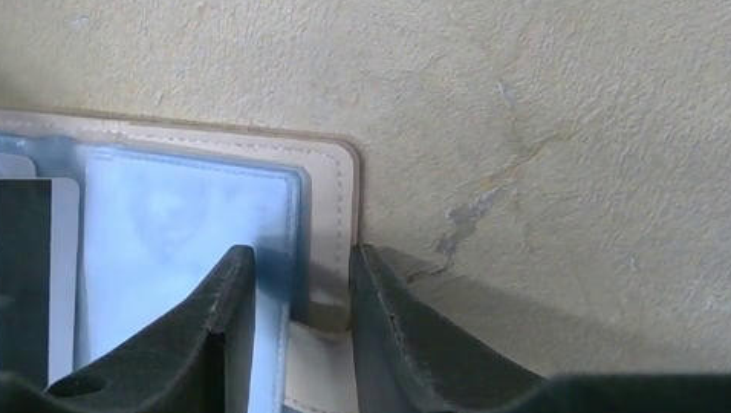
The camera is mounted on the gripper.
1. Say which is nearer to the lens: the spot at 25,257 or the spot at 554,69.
the spot at 554,69
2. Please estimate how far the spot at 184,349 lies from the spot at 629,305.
approximately 9.3 centimeters
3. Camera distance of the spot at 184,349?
approximately 8.6 centimeters
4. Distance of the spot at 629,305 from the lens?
approximately 13.9 centimeters
